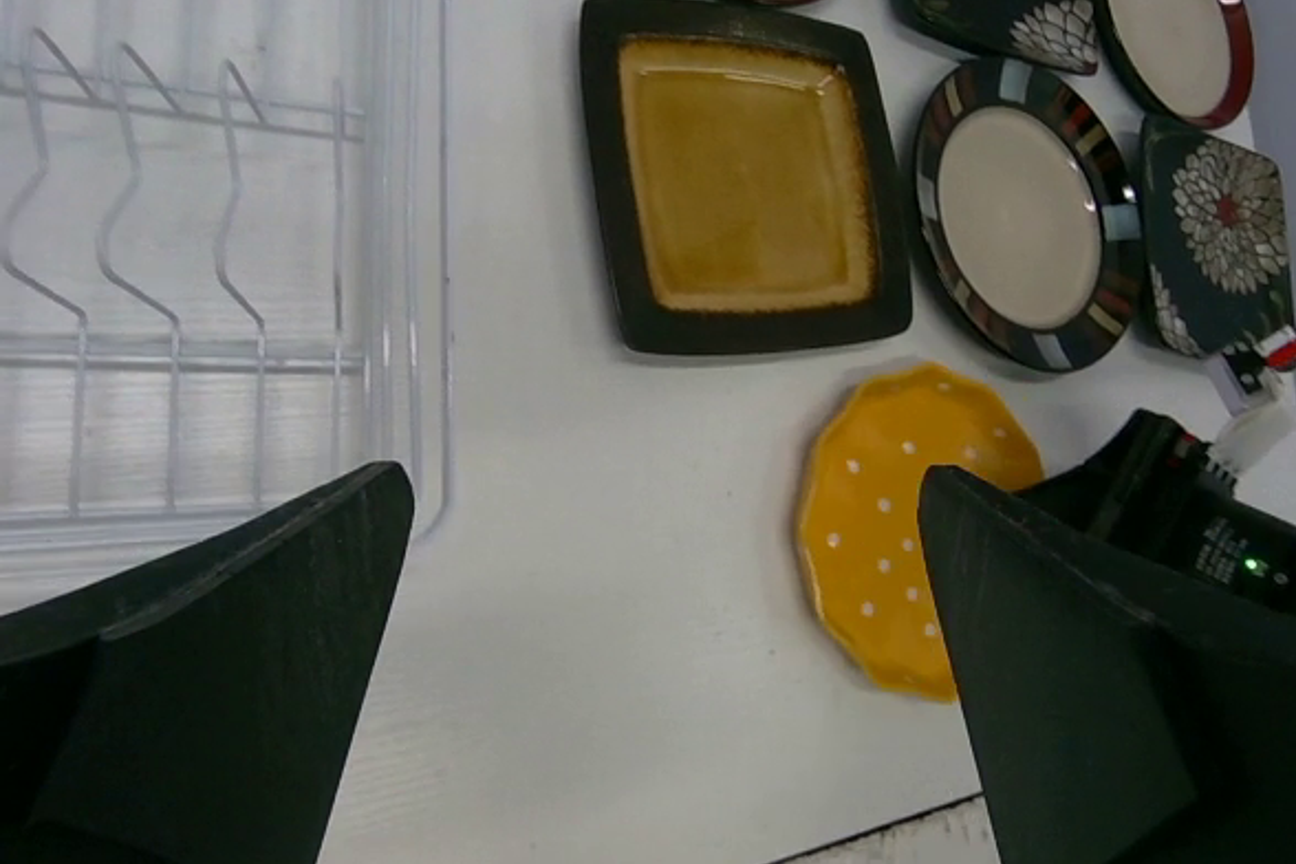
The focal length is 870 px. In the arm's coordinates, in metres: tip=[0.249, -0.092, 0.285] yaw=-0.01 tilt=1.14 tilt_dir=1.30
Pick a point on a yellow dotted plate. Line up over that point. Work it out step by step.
Yellow dotted plate: at (909, 422)
Where the gripper would land: (387, 519)
Offset right in the picture ≈ 0.295 m
Offset up in the picture ≈ 0.062 m
Picture right, in the arm's axes = (cos(yaw), sin(yaw)) = (cos(-0.01), sin(-0.01)) = (1.000, -0.010)
Picture up, in the arm's axes = (-sin(yaw), cos(yaw)) = (0.010, 1.000)
Move = offset right × picture right + offset up × picture up = 0.295 × (1.000, -0.010) + 0.062 × (0.010, 1.000) = (0.296, 0.059) m
Target = tip + move = (0.249, -0.092) + (0.296, 0.059) = (0.545, -0.033) m
Length of the move = √(0.296² + 0.059²) = 0.302 m
Lined up before the move (within 0.02 m)? 0.302 ≥ 0.02, so no
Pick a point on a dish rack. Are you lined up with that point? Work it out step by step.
Dish rack: at (228, 333)
Where the gripper would land: (387, 519)
Offset right in the picture ≈ -0.071 m
Offset up in the picture ≈ 0.076 m
Picture right, in the arm's axes = (cos(yaw), sin(yaw)) = (cos(-0.01), sin(-0.01)) = (1.000, -0.010)
Picture up, in the arm's axes = (-sin(yaw), cos(yaw)) = (0.010, 1.000)
Move = offset right × picture right + offset up × picture up = -0.071 × (1.000, -0.010) + 0.076 × (0.010, 1.000) = (-0.070, 0.077) m
Target = tip + move = (0.249, -0.092) + (-0.070, 0.077) = (0.179, -0.015) m
Length of the move = √((-0.070)² + 0.077²) = 0.104 m
Lined up (within 0.02 m)? 0.104 ≥ 0.02, so no
